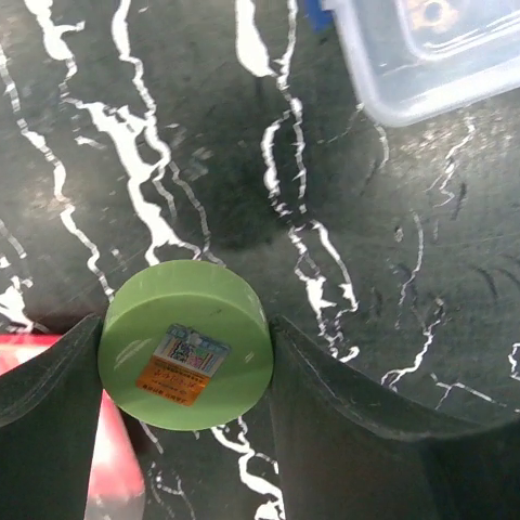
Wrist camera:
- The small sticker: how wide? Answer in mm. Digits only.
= 17
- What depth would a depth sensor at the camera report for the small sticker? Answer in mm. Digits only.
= 129
